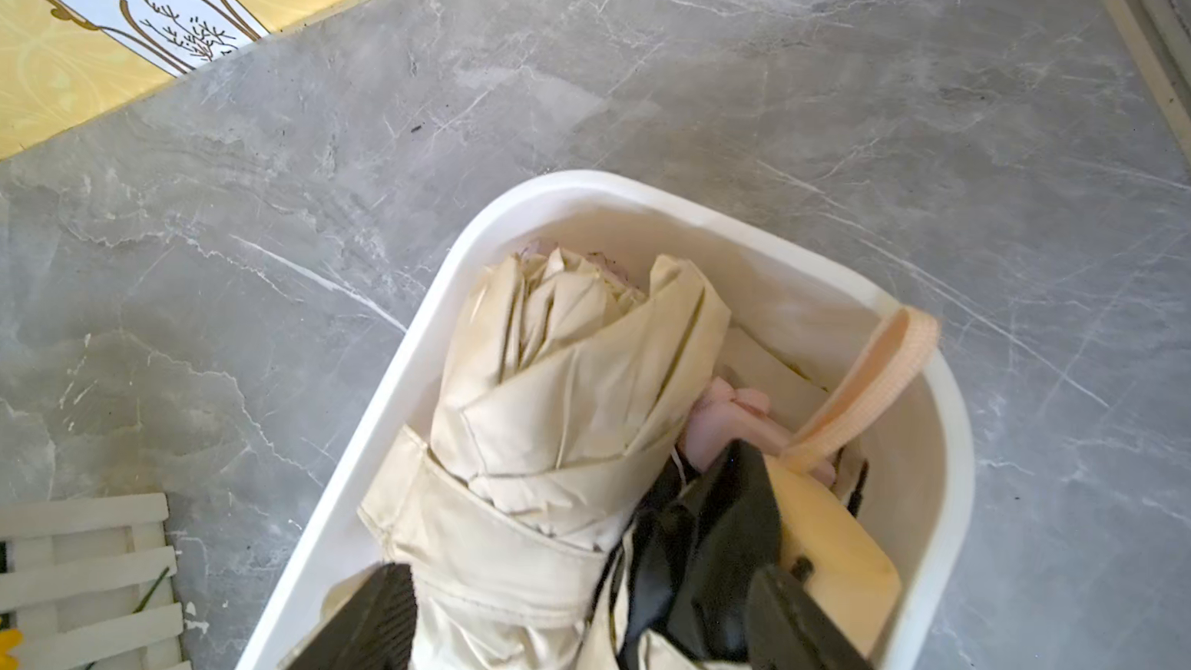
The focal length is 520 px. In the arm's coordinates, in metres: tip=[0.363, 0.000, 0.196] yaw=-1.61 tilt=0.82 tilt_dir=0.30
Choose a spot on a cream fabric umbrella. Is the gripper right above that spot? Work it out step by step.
Cream fabric umbrella: at (578, 370)
Where the gripper would land: (621, 563)
Error right in the picture ≈ -0.011 m
Error up in the picture ≈ 0.044 m
Picture right, in the arm's axes = (cos(yaw), sin(yaw)) = (cos(-1.61), sin(-1.61)) = (-0.039, -0.999)
Picture up, in the arm's axes = (-sin(yaw), cos(yaw)) = (0.999, -0.039)
Move = error right × picture right + error up × picture up = -0.011 × (-0.039, -0.999) + 0.044 × (0.999, -0.039) = (0.044, 0.009) m
Goal = tip + move = (0.363, 0.000) + (0.044, 0.009) = (0.407, 0.009) m
Length of the move = √(0.044² + 0.009²) = 0.045 m
Lined up (within 0.02 m)? 0.045 ≥ 0.02, so no
